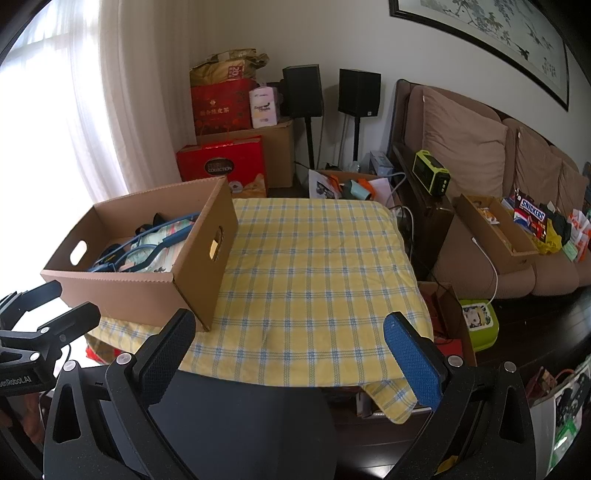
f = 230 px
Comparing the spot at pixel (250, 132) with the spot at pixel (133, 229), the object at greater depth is the spot at pixel (250, 132).
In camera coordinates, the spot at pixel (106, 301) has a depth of 0.252 m.
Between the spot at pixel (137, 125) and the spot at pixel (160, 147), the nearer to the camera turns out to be the spot at pixel (137, 125).
